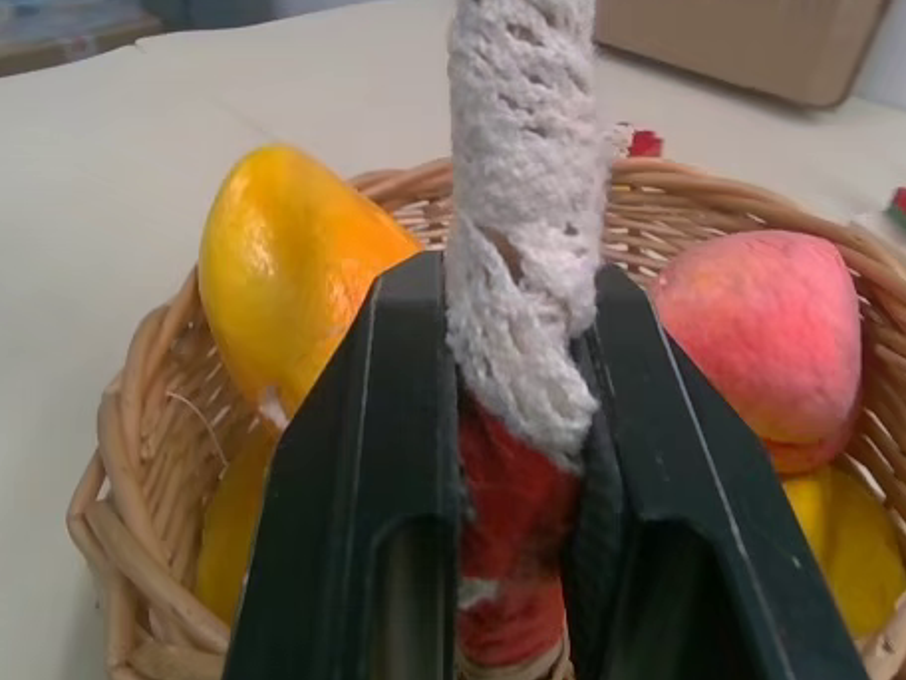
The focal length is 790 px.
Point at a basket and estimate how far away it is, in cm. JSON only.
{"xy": [177, 416], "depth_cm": 19.9}
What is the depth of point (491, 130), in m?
0.07
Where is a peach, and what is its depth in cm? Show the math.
Pixel: (759, 305)
Opposite edges: (713, 240), (853, 418)
Size in the image = √((853 - 713)² + (418 - 240)²) = 226 px
Actual size ≈ 5.9 cm
Depth = focal length · actual size / size in the image = 790 · 5.9 / 226 = 20.6 cm
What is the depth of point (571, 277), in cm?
6.5
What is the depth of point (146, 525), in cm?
14.8
